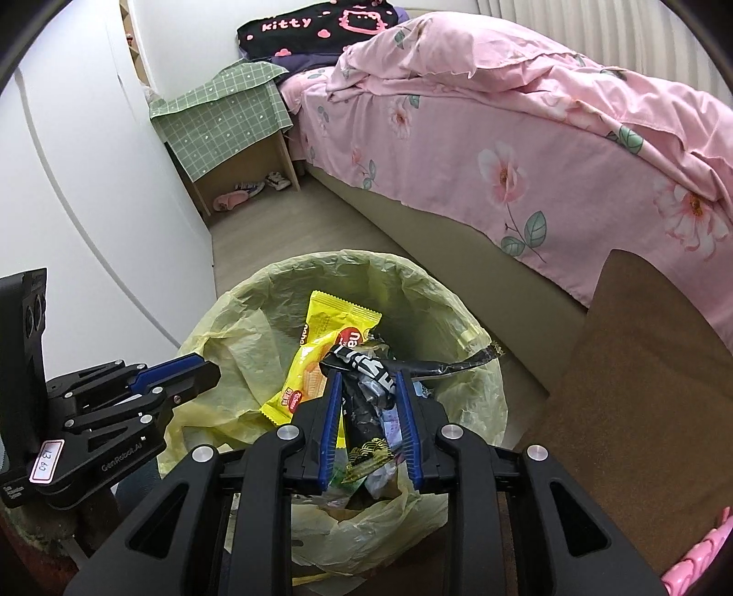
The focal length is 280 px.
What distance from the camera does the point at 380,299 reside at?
24.5 cm

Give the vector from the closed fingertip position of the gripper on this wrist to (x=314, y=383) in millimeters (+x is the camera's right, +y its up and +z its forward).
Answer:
(-42, -22, 86)

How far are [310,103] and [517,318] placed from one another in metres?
1.117

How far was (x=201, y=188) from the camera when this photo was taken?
1.413 meters

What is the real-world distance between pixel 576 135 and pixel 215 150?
143.4 cm

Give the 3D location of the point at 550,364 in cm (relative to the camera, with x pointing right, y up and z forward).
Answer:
(38.5, -11.5, 49.8)

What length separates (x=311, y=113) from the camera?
3.226 ft

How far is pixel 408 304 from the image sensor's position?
0.227 m

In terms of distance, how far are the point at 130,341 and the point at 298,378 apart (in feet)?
1.268

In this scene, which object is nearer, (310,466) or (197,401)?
(310,466)

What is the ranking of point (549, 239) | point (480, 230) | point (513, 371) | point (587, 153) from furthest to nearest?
point (513, 371), point (480, 230), point (549, 239), point (587, 153)

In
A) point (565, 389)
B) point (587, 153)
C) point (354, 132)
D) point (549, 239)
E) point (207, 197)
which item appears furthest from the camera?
point (207, 197)

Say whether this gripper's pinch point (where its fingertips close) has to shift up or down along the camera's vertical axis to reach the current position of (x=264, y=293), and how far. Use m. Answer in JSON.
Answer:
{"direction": "up", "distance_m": 0.051}

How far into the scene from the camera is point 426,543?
11.5 cm

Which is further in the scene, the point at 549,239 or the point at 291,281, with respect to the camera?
the point at 549,239

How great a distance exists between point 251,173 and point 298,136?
0.447m

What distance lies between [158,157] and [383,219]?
3.276 feet

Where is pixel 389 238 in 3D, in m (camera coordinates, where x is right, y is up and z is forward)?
(0.081, 0.264, 1.032)

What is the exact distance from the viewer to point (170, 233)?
0.755m

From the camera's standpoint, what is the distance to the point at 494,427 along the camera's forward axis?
0.449 ft

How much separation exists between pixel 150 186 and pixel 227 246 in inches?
23.43

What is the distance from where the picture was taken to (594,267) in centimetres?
30.9

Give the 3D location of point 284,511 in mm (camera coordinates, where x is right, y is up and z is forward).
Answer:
(-19, -46, 50)

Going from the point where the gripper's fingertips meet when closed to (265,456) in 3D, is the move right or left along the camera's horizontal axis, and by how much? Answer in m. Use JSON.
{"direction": "left", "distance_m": 0.027}

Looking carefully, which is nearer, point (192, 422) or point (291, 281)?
point (192, 422)

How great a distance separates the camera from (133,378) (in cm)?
13.5

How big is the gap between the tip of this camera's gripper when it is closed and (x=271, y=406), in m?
0.117
